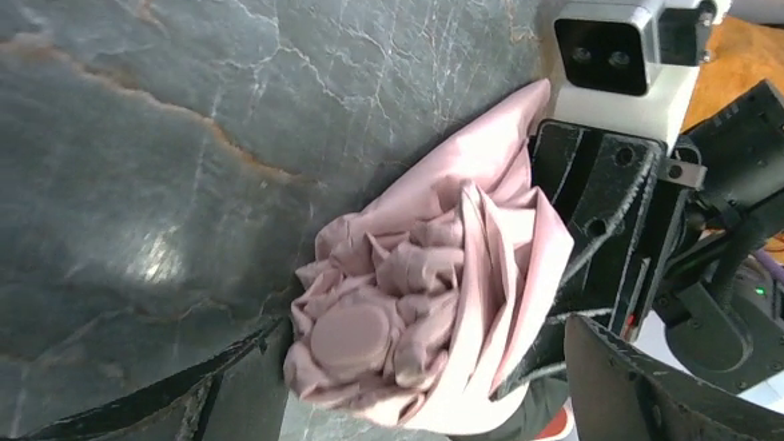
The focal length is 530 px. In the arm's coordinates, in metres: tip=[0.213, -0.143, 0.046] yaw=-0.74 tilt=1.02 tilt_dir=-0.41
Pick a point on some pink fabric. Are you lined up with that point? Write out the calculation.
Pink fabric: at (432, 283)
Spot straight below the gripper: (428, 333)
Offset right in the image ≈ 0.004 m
Offset up in the image ≈ 0.013 m
Image right, in the arm's axes = (cos(yaw), sin(yaw)) = (cos(-0.74), sin(-0.74)) = (0.738, -0.674)
Image up, in the arm's axes = (-sin(yaw), cos(yaw)) = (0.674, 0.738)
Move = offset right * image right + offset up * image up = 0.004 * (0.738, -0.674) + 0.013 * (0.674, 0.738) = (0.012, 0.007) m
Target = tip + move = (0.213, -0.143) + (0.012, 0.007) = (0.225, -0.136) m
Distance to move = sqrt(0.012^2 + 0.007^2) = 0.014 m
Lined up (within 0.02 m)? 0.014 < 0.02, so yes
